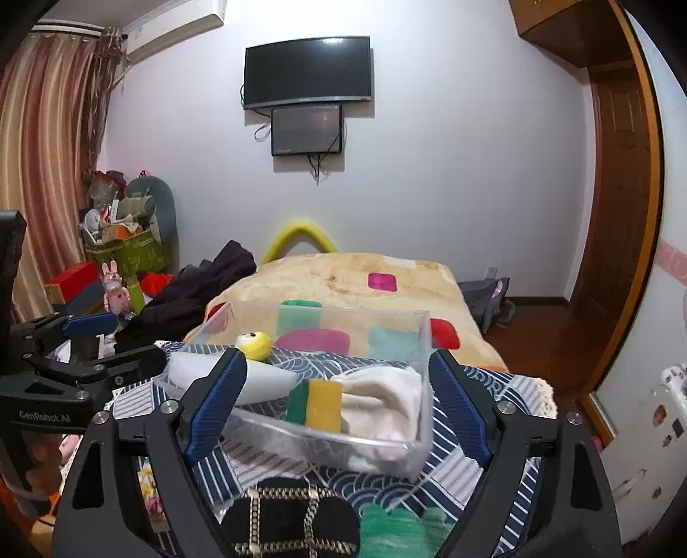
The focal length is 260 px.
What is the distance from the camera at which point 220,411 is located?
84mm

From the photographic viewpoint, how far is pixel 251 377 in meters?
0.209

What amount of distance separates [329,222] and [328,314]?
1302 mm

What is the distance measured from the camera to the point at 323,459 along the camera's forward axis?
18.9 cm

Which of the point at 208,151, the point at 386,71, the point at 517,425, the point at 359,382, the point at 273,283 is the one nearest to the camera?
the point at 517,425

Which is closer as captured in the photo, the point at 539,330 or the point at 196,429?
the point at 196,429

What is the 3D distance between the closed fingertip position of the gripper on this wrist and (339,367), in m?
0.193

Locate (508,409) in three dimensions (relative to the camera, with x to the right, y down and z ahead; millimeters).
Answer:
(58, 42, 69)

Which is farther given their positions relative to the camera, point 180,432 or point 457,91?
point 457,91

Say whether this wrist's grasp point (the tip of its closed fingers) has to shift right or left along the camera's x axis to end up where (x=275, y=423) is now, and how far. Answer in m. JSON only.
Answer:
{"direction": "left", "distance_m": 0.045}

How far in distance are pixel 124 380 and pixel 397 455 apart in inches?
7.02

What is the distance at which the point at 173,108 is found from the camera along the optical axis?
1229mm

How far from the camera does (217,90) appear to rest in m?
1.194

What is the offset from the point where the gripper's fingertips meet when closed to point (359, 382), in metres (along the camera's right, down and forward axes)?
(0.020, 0.051, 0.100)

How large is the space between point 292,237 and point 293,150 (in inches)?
20.65

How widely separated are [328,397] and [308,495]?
3.44 inches

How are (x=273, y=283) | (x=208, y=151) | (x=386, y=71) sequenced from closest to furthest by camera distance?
(x=273, y=283) → (x=386, y=71) → (x=208, y=151)

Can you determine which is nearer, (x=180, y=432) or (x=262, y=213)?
(x=180, y=432)

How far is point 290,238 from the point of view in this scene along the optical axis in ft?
5.189

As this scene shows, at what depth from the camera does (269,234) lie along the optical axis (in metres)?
1.596

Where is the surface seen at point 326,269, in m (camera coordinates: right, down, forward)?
(-0.031, -0.050, 0.812)

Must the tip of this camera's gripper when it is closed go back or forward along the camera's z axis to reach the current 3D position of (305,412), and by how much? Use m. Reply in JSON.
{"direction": "forward", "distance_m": 0.050}

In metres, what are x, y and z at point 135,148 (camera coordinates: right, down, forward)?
(-1.478, -1.008, 1.339)

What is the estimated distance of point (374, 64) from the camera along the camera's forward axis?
110.5 cm

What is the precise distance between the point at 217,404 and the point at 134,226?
5.760ft

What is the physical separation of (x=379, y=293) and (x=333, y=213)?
92.5cm

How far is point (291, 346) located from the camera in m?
0.338
